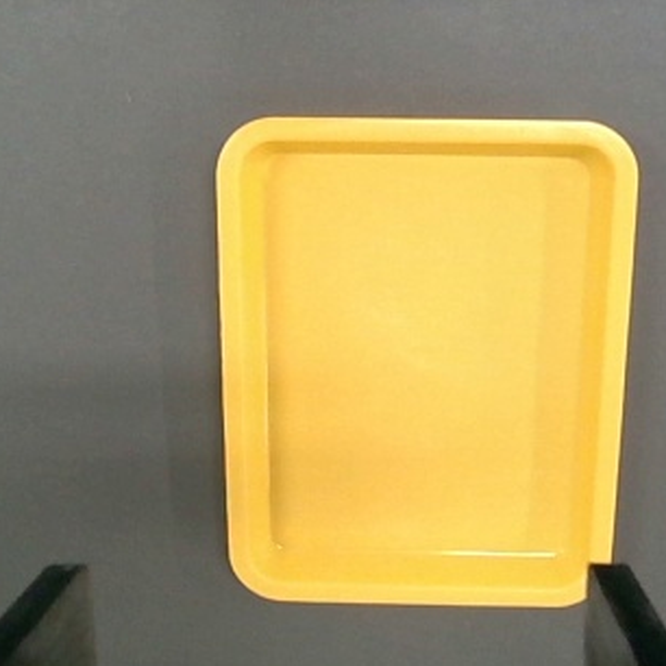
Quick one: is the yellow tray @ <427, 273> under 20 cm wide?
no
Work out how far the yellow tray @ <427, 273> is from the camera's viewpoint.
It's roughly 0.564 m from the lens.
